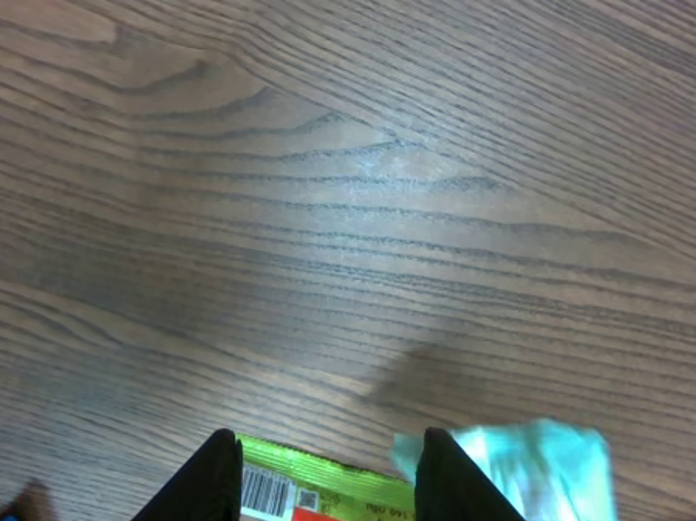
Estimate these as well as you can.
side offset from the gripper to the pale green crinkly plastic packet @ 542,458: 4.8 in to the right
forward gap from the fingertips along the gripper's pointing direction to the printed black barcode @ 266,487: 4.0 in
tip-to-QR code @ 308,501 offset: 0.2 in to the left, then 5.3 in down, then 4.0 in forward
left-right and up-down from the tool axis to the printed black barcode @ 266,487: 1.0 in to the left, then 4.9 in down
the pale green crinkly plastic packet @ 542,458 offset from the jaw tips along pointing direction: 5.3 in
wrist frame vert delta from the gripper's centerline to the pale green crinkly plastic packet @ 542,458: 5.5 in down
